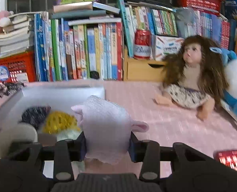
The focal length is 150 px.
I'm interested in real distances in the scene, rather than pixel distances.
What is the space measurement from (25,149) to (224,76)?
0.442 metres

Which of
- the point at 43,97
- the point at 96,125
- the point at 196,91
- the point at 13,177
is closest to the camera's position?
the point at 13,177

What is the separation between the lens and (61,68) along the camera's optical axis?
0.578m

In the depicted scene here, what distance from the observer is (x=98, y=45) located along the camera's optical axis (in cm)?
56.1

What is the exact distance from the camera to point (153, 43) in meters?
0.524

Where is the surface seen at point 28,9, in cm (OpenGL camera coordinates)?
(-54.7, 55.1, -68.1)

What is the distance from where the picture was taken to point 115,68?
1.954 feet

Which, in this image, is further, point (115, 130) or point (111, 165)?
point (111, 165)

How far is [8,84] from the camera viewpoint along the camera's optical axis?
0.483 m

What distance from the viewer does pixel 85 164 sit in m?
0.234

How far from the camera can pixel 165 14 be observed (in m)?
0.519

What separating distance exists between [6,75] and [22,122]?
1.327 feet

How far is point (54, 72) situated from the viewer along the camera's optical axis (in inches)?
22.63

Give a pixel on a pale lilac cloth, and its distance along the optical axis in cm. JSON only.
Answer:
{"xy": [107, 130], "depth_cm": 11.7}

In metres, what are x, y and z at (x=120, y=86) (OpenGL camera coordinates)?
(0.007, 0.036, -0.538)

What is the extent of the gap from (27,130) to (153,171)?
0.642 feet

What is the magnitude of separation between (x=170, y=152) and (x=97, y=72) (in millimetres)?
555

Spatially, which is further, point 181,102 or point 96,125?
point 181,102
